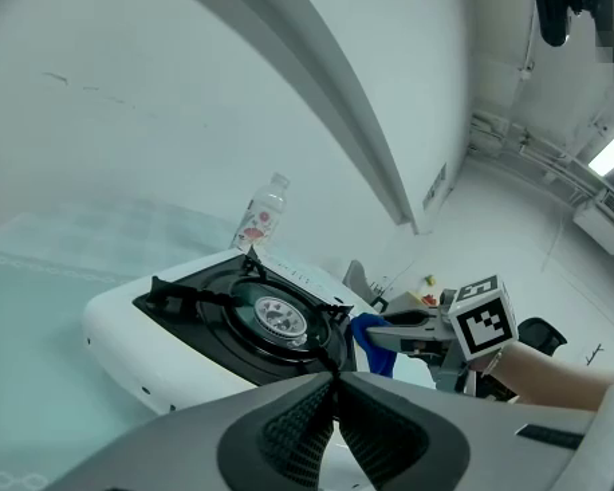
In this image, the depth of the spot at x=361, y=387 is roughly 76 mm.
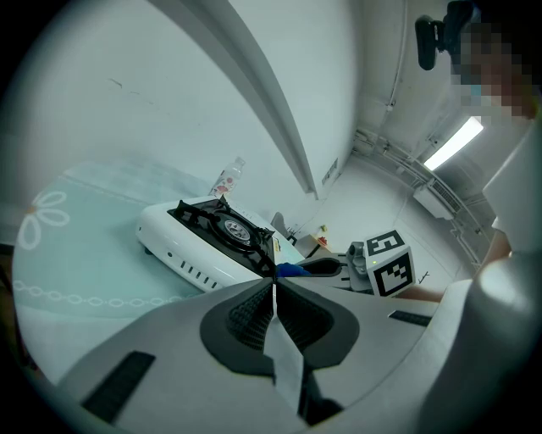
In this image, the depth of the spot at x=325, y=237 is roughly 2786 mm.
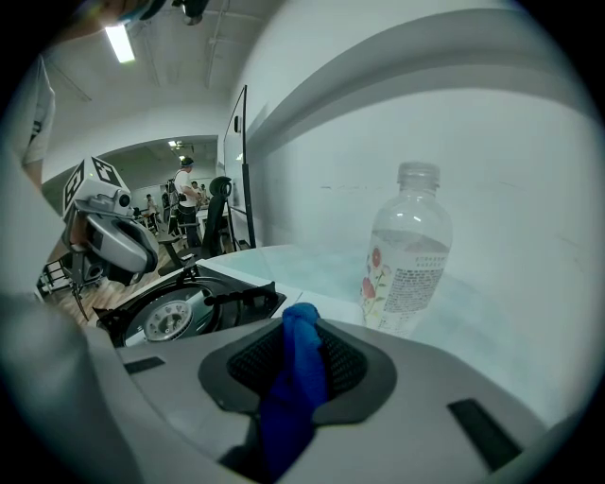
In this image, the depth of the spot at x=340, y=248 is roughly 539 mm.
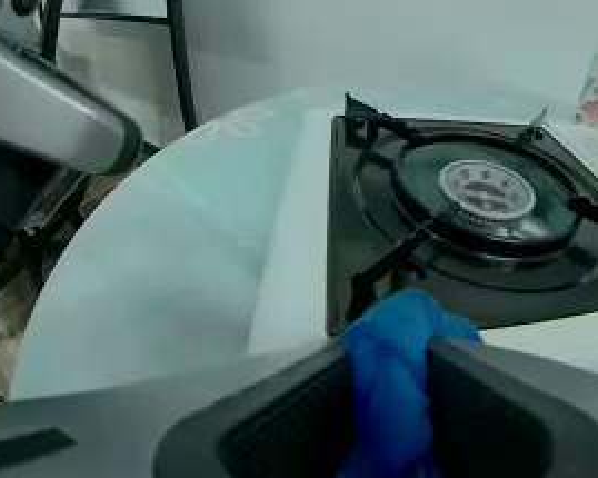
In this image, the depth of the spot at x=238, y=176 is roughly 371 mm.
